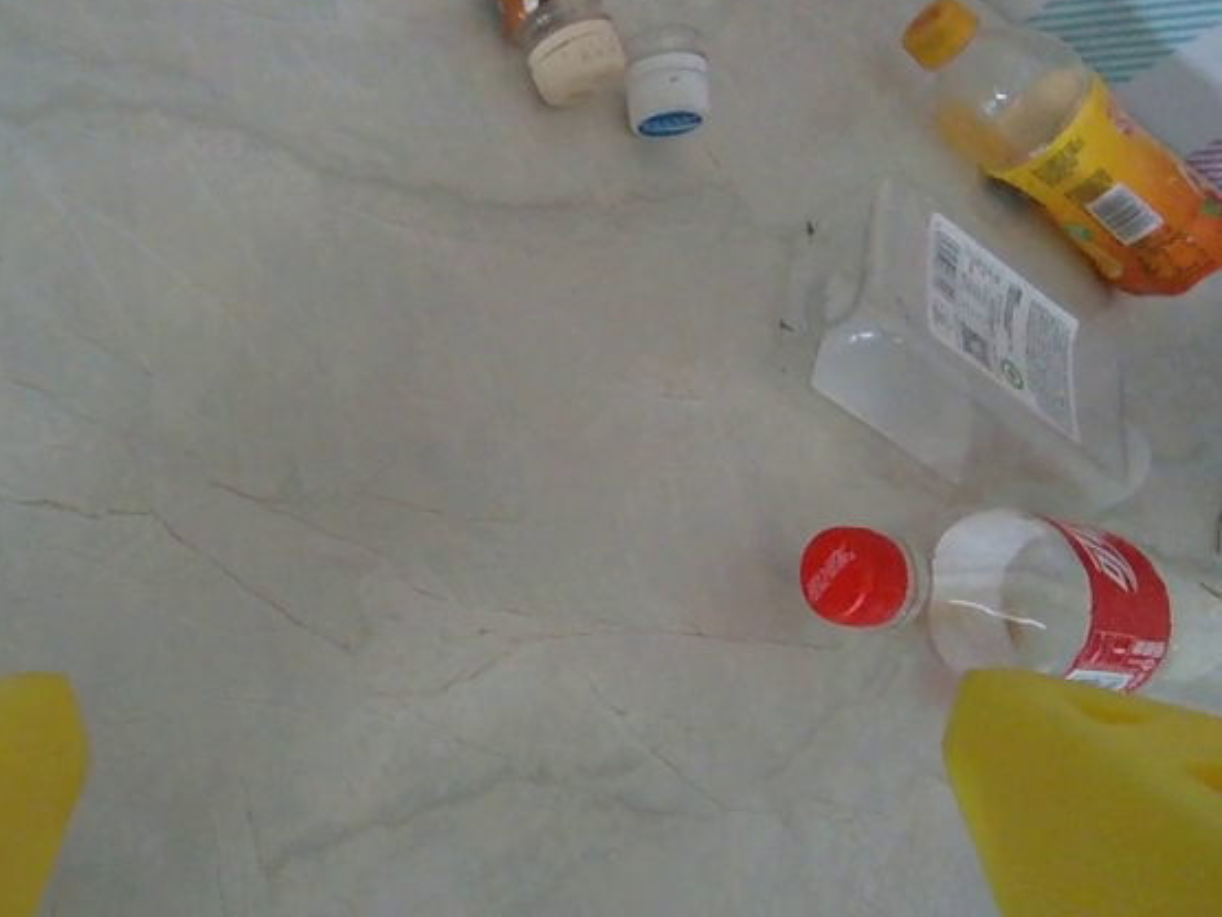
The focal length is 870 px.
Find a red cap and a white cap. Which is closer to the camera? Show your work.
Red cap: at (858, 575), depth ≈ 25.5 cm
White cap: at (667, 82), depth ≈ 31.6 cm
Compare the depths: 25.5 < 31.6
Closer: red cap
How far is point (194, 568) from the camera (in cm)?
20.9
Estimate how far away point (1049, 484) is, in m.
0.328
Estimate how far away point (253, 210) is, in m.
0.249
